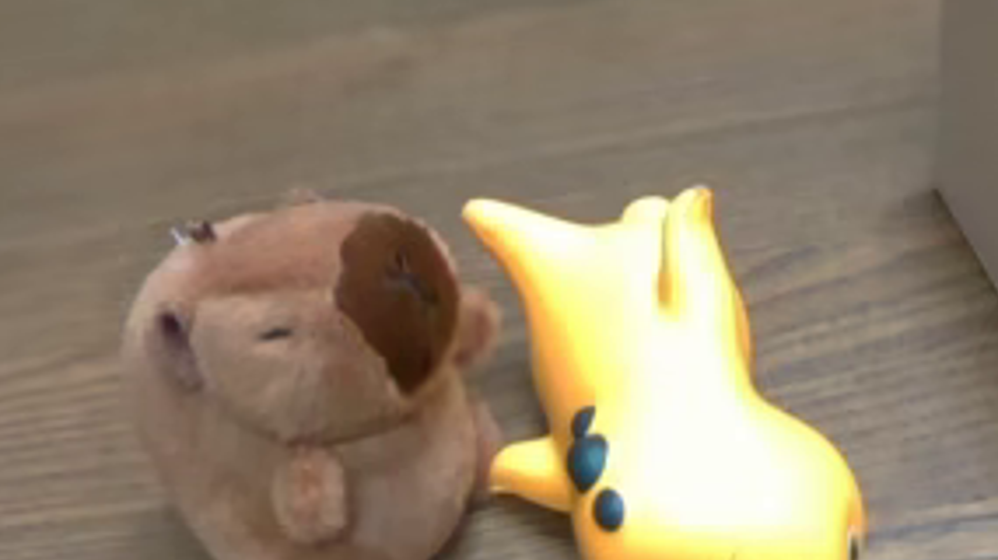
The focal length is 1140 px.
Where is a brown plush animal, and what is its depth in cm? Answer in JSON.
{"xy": [306, 334], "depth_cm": 24.7}
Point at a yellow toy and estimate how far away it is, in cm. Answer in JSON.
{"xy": [702, 484], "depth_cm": 23.8}
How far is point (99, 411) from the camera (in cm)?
38.0
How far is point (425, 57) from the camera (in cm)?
58.1
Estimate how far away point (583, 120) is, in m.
0.498
